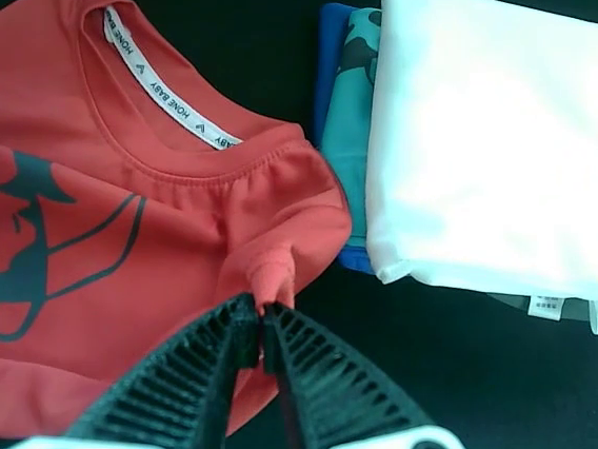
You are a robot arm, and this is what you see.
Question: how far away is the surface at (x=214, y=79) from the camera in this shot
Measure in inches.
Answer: about 10.8 in

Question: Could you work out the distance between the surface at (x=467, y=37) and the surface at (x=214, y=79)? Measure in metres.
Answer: about 0.136 m

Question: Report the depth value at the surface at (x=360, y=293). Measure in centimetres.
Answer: about 24.9 cm

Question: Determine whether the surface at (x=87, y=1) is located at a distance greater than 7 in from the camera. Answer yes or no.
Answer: yes

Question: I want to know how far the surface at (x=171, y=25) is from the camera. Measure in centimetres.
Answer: about 28.2 cm

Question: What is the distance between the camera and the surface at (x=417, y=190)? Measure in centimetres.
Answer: about 18.8 cm

